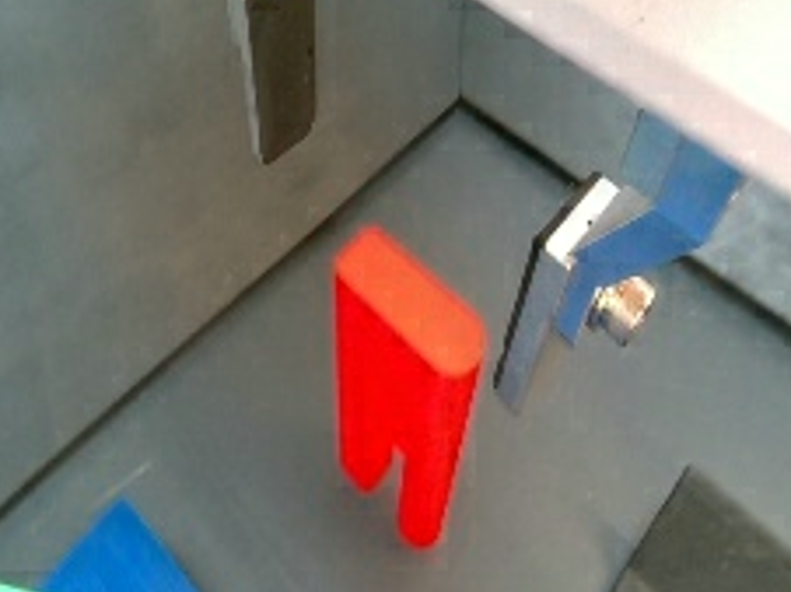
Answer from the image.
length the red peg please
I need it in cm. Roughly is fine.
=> 10
